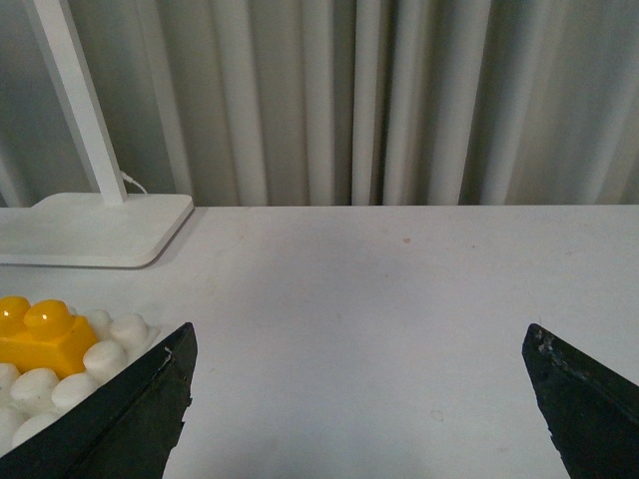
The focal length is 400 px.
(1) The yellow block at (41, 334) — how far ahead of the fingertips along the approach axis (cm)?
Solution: 12.0 cm
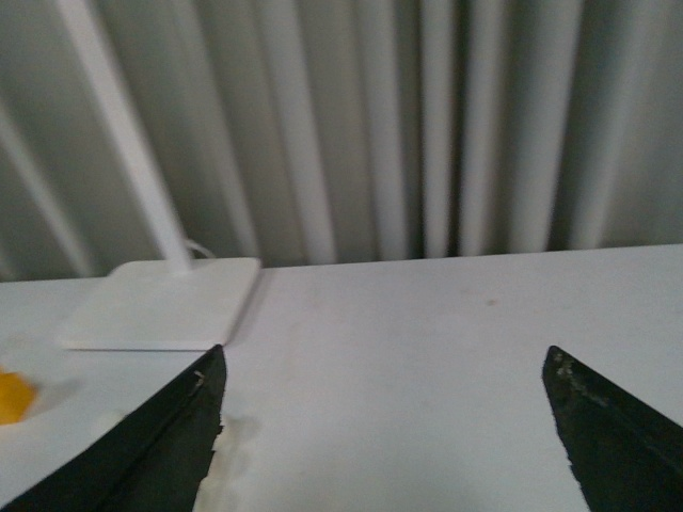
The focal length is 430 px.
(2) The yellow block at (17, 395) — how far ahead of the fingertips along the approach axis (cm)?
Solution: 20.5 cm
